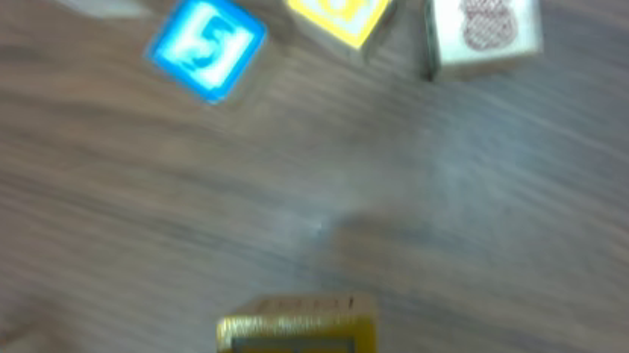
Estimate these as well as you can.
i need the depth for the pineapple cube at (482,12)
It's roughly 15.0cm from the lens.
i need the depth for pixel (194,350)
It's roughly 19.6cm from the lens.
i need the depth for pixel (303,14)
It's roughly 15.9cm from the lens.
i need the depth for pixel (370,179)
It's roughly 18.6cm from the lens.
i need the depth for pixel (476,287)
It's roughly 18.0cm from the lens.
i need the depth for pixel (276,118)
It's roughly 19.1cm from the lens.
